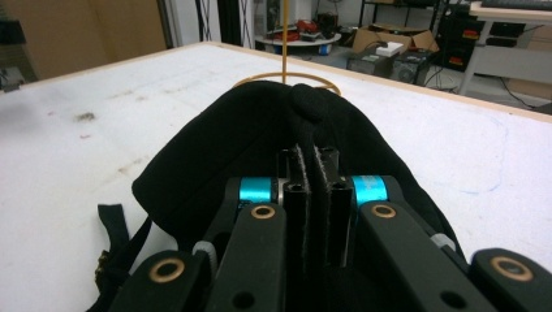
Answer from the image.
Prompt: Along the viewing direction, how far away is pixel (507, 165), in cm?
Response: 26.8 centimeters

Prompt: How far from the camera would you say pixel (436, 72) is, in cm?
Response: 241.1 centimeters

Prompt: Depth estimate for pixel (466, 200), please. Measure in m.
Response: 0.229 meters

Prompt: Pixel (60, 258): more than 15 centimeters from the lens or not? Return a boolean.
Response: True

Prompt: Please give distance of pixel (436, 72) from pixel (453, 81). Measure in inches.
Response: 8.4 inches

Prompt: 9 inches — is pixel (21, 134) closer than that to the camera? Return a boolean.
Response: False

